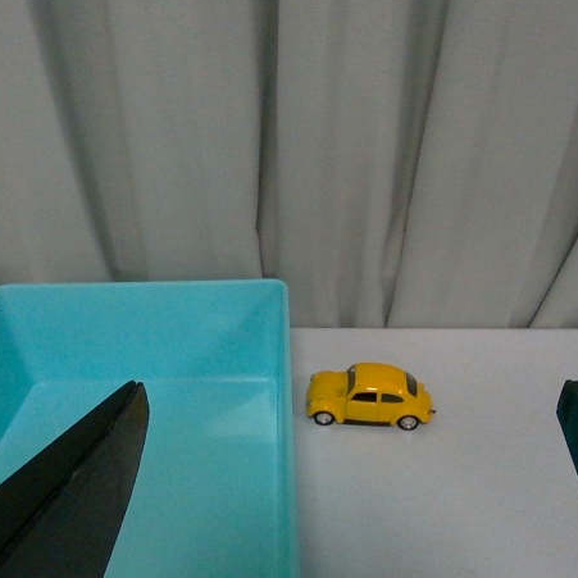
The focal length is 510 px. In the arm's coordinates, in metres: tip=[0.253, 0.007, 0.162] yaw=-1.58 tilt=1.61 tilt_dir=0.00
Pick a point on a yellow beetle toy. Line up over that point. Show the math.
Yellow beetle toy: at (369, 399)
Where the gripper would land: below the picture
Gap right in the picture ≈ 0.052 m
Gap up in the picture ≈ 0.240 m
Picture right, in the arm's axes = (cos(yaw), sin(yaw)) = (cos(-1.58), sin(-1.58)) = (-0.009, -1.000)
Picture up, in the arm's axes = (-sin(yaw), cos(yaw)) = (1.000, -0.009)
Move = gap right * picture right + gap up * picture up = 0.052 * (-0.009, -1.000) + 0.240 * (1.000, -0.009) = (0.240, -0.054) m
Target = tip + move = (0.253, 0.007) + (0.240, -0.054) = (0.493, -0.047) m
Length of the move = sqrt(0.240^2 + (-0.054)^2) = 0.246 m
Lined up before moving (within 0.02 m)? 0.246 >= 0.02, so no
